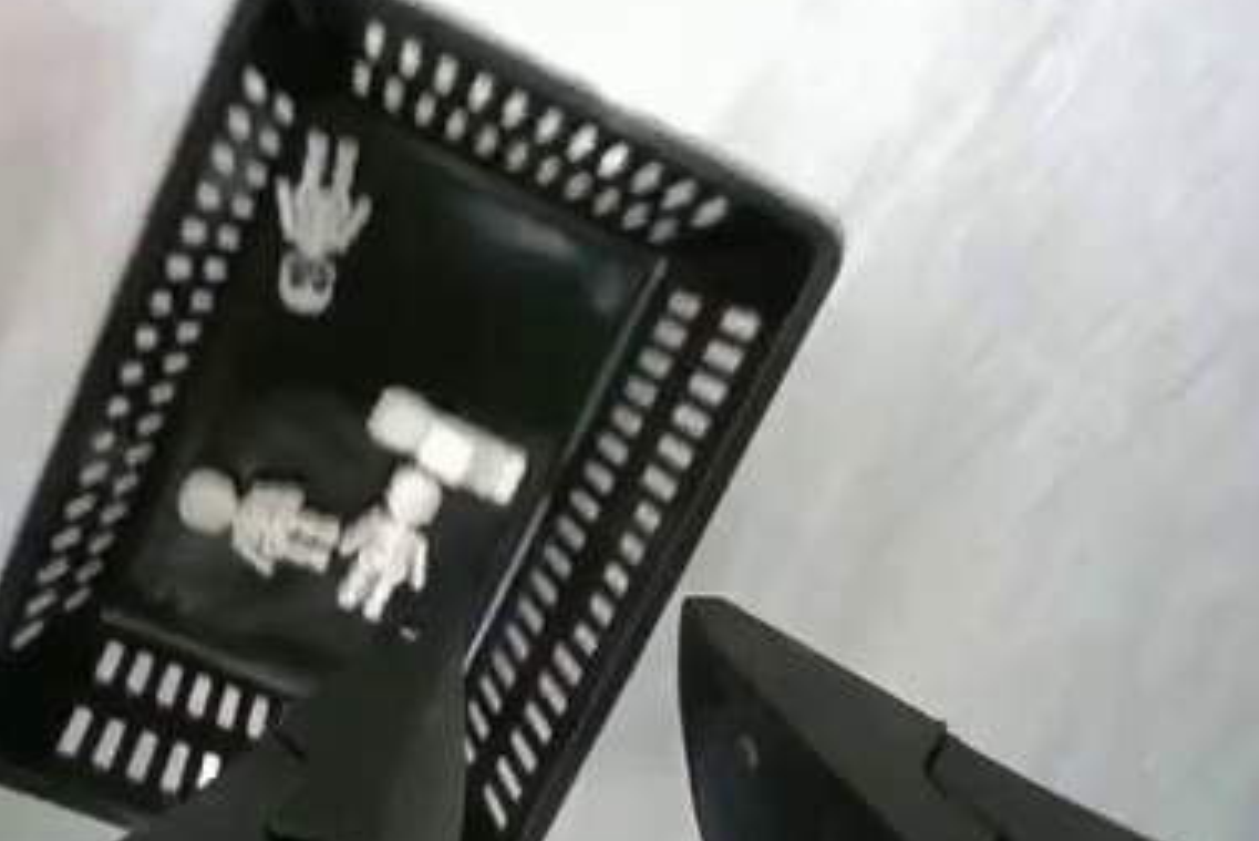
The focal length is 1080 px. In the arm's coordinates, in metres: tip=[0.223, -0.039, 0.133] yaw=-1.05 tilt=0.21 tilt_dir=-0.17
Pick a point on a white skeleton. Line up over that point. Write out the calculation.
White skeleton: pixel (383, 543)
Where the gripper would land: (450, 437)
Gap right in the picture: about -0.014 m
Gap up in the picture: about -0.023 m
Picture right, in the arm's axes = (cos(yaw), sin(yaw)) = (cos(-1.05), sin(-1.05)) = (0.498, -0.867)
Picture up, in the arm's axes = (-sin(yaw), cos(yaw)) = (0.867, 0.498)
Move = gap right * picture right + gap up * picture up = -0.014 * (0.498, -0.867) + (-0.023) * (0.867, 0.498) = (-0.027, 0.001) m
Goal = tip + move = (0.223, -0.039) + (-0.027, 0.001) = (0.196, -0.038) m
Distance to move = sqrt((-0.027)^2 + 0.001^2) = 0.027 m
Lined up to begin with (within 0.02 m)? 0.027 >= 0.02, so no
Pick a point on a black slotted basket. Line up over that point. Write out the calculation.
Black slotted basket: pixel (582, 280)
Where the gripper would land: (450, 437)
Gap right in the picture: about 0.030 m
Gap up in the picture: about 0.032 m
Picture right, in the arm's axes = (cos(yaw), sin(yaw)) = (cos(-1.05), sin(-1.05)) = (0.498, -0.867)
Picture up, in the arm's axes = (-sin(yaw), cos(yaw)) = (0.867, 0.498)
Move = gap right * picture right + gap up * picture up = 0.030 * (0.498, -0.867) + 0.032 * (0.867, 0.498) = (0.043, -0.010) m
Goal = tip + move = (0.223, -0.039) + (0.043, -0.010) = (0.266, -0.049) m
Distance to move = sqrt(0.043^2 + (-0.010)^2) = 0.044 m
Lined up to begin with (within 0.02 m)? 0.044 >= 0.02, so no
